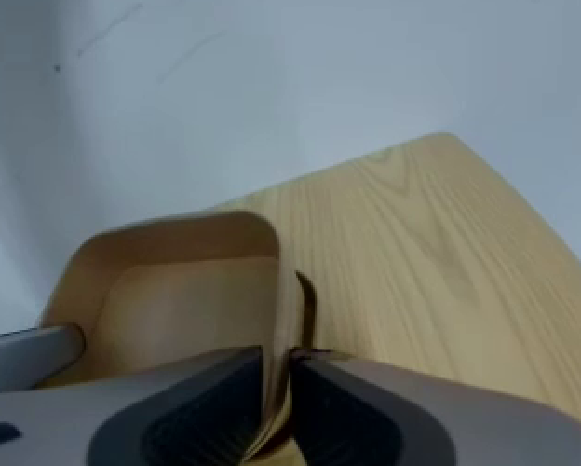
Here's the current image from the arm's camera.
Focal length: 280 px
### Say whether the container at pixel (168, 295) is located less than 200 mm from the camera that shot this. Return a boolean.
True

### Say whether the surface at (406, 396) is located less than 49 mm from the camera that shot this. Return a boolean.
False

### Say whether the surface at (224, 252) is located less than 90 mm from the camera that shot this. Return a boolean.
False

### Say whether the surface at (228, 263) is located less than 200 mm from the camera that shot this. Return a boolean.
True

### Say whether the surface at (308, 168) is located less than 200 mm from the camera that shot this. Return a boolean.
False

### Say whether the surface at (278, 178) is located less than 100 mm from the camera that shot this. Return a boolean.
False

